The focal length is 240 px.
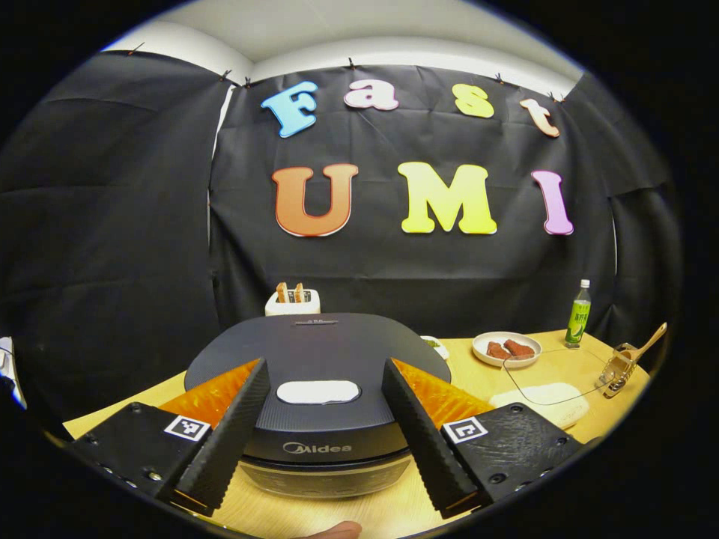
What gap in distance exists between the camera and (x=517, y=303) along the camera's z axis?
0.77m

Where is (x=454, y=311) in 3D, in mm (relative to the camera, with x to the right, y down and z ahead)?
(346, 167, 799)

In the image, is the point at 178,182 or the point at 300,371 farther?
the point at 178,182

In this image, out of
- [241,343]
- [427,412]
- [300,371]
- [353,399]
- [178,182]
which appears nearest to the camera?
[427,412]

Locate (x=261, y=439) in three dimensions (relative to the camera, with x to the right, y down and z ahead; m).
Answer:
(-0.051, 0.108, 0.092)

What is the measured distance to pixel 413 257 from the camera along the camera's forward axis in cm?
81.0

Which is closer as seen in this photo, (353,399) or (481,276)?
(353,399)

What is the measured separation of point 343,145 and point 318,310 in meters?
0.71

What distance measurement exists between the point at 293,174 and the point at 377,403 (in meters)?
0.91

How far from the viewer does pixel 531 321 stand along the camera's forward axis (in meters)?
0.76

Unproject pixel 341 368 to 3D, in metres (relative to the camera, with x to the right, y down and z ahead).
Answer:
(-0.012, 0.083, 0.163)

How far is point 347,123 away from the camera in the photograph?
2.618 feet

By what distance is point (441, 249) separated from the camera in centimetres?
80.2

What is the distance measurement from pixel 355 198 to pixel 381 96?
0.57 metres

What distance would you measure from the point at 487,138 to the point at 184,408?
1162mm

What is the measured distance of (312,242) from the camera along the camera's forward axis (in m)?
0.83

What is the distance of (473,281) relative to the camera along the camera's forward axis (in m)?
0.79

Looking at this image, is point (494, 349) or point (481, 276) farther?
point (481, 276)

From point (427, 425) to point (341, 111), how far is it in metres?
1.09

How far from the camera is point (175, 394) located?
0.961 feet

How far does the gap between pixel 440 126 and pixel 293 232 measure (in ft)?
2.54

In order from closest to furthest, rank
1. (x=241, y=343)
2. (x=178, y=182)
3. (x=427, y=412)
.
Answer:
(x=427, y=412)
(x=241, y=343)
(x=178, y=182)

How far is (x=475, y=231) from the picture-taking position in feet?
2.58
